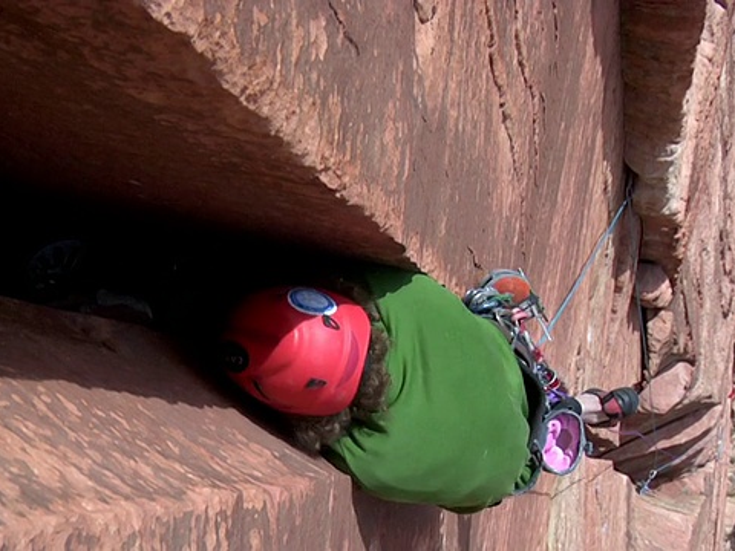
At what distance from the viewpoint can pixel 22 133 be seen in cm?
140

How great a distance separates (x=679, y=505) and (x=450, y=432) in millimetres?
5659

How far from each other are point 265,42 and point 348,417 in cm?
93

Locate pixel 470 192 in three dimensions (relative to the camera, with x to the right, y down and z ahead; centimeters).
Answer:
(26, -21, 253)

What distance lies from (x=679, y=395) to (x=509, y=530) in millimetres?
4108

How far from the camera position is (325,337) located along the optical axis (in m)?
1.79

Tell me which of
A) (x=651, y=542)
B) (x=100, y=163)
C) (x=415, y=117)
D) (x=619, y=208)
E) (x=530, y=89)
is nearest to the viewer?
(x=100, y=163)

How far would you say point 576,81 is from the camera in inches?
142

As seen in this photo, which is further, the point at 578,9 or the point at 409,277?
the point at 578,9

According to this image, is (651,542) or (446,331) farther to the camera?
(651,542)

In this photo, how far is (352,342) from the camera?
185 cm

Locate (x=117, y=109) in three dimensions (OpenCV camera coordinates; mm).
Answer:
(-308, -205, 1266)

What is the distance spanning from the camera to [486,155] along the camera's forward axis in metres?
2.59

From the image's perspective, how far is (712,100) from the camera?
5.28 metres

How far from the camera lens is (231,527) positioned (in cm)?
149

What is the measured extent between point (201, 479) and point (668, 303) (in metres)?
5.61

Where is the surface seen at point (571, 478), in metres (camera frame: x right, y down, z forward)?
(0.94, 0.94, 4.66)

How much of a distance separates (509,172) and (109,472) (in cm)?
184

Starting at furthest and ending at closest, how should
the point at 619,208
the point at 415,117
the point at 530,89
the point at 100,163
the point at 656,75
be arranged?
the point at 619,208 > the point at 656,75 > the point at 530,89 > the point at 415,117 > the point at 100,163

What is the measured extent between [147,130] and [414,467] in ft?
3.21

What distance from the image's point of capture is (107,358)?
1618 mm

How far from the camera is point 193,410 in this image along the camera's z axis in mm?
1735

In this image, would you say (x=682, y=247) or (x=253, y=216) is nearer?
(x=253, y=216)
